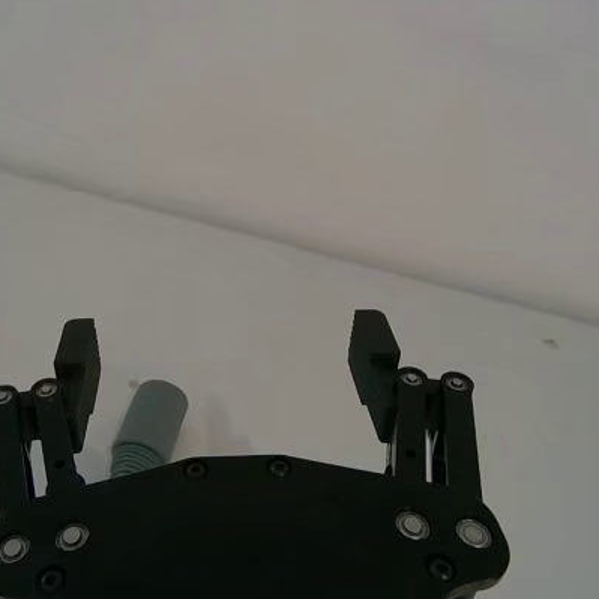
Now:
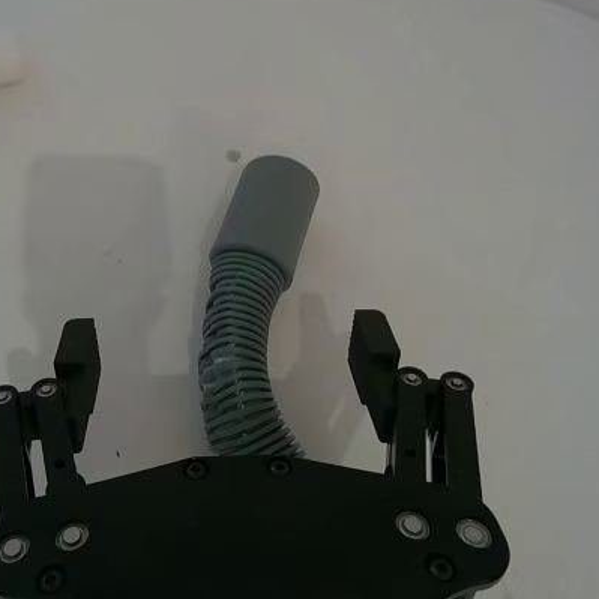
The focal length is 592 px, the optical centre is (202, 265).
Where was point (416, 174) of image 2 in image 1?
[261, 388]
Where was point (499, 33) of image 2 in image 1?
[316, 289]
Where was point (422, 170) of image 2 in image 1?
[265, 385]
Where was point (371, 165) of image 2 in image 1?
[229, 385]
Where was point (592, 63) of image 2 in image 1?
[380, 305]
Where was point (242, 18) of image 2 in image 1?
[138, 291]
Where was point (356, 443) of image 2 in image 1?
hidden
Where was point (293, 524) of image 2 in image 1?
on the gripper
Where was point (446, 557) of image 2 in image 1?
on the gripper
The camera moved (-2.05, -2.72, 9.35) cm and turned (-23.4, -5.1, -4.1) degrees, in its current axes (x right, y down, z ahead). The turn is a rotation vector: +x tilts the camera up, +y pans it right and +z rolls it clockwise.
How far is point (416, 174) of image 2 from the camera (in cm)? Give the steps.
Match in image 1: (261, 388)
Lens distortion: small
Corrected for the turn = (261, 388) rotated by (23.4, 5.1, 4.1) degrees = (315, 149)
Parallax in x = 315 - 416 = -101 px
Pixels from centre = 315 - 202 = 113 px
Depth = (focal length · move right - pixels from centre · move ahead) / parallax = (592 · (-2.05) - 113 · 9.35) / (-101) = (-1213.6 - 1056.55) / (-101) = -2270.15 / (-101) = 22.5 cm
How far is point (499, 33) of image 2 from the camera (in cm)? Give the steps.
Match in image 1: (316, 289)
Lens distortion: small
Corrected for the turn = (316, 289) rotated by (23.4, 5.1, 4.1) degrees = (389, 46)
Parallax in x = 389 - 499 = -110 px
Pixels from centre = 389 - 202 = 187 px
Depth = (focal length · move right - pixels from centre · move ahead) / parallax = (592 · (-2.05) - 187 · 9.35) / (-110) = (-1213.6 - 1748.45) / (-110) = -2962.05 / (-110) = 26.9 cm
